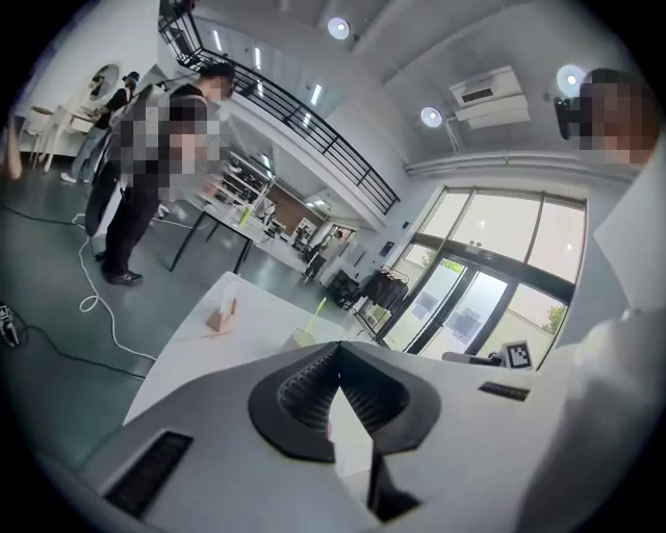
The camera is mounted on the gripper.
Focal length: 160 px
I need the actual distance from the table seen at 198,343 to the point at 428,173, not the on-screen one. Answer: 19.0 feet
